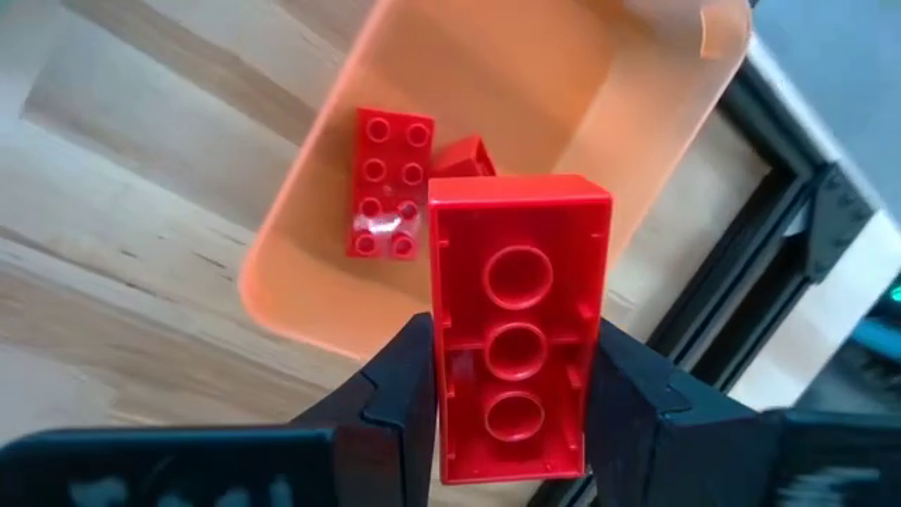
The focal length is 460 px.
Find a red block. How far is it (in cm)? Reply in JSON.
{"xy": [521, 227], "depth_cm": 8.2}
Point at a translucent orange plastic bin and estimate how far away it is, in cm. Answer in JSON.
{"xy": [583, 79], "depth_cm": 22.8}
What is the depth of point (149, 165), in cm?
18.4
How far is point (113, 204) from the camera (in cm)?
18.5
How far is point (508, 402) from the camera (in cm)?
9.5
